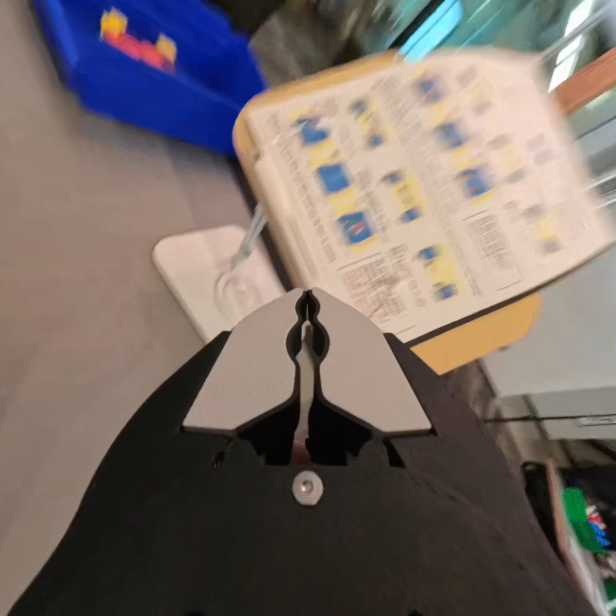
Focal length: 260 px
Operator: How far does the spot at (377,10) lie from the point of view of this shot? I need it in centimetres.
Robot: Roughly 427.9 cm.
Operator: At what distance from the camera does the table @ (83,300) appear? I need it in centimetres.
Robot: The depth is 25.9 cm.
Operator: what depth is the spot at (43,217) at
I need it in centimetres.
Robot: That's 25.9 cm.
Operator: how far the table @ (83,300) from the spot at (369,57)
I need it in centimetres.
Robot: I'd say 535.2 cm.
